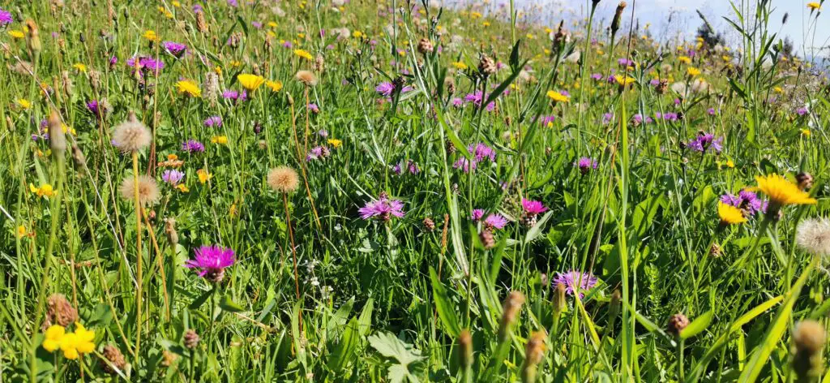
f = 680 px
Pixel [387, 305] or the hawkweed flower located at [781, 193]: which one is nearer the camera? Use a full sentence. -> The nearer to the camera, of pixel [387, 305] and the hawkweed flower located at [781, 193], is the hawkweed flower located at [781, 193].
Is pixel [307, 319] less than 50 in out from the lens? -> Yes.
